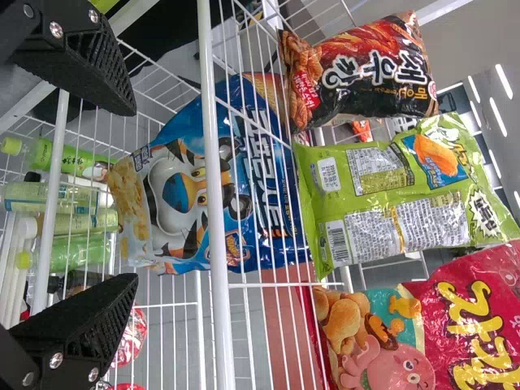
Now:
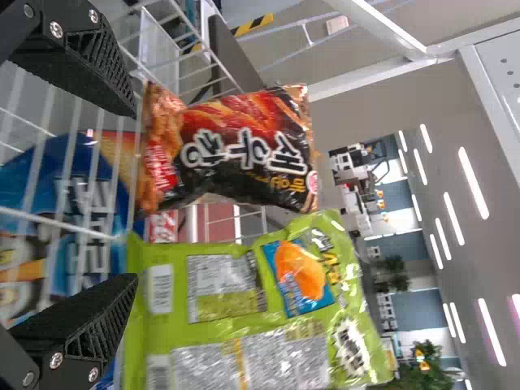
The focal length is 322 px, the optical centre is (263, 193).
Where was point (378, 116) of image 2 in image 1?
[451, 61]
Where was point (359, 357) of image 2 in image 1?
[492, 221]
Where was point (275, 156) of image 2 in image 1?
[401, 70]
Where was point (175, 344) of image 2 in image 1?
[346, 211]
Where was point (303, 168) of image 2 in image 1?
[424, 79]
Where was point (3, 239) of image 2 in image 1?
[195, 160]
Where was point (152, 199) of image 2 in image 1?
[303, 117]
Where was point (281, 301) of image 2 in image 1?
[425, 176]
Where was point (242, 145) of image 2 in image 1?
[373, 64]
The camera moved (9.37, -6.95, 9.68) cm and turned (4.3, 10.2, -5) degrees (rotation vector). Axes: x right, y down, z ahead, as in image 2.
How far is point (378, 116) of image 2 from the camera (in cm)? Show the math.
In image 1: (451, 61)
Lens distortion: small
Without the rotation = (451, 61) rotated by (-4.3, -10.2, 5) degrees = (386, 110)
Disparity in x = 386 - 378 = 8 px, too small to triangulate
Depth ≈ 200.8 cm
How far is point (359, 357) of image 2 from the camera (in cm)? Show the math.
In image 1: (492, 221)
Lens distortion: small
Without the rotation = (492, 221) rotated by (-4.3, -10.2, 5) degrees = (413, 257)
Disparity in y = 257 - 357 = -100 px
Pixels from centre = 257 - 193 = 64 px
Depth = (focal length · move down - pixels from centre · move ahead) / disparity = (322 · (-6.95) - 64 · 9.68) / (-100) = (-2237.9 - 619.52) / (-100) = -2857.42 / (-100) = 28.6 cm
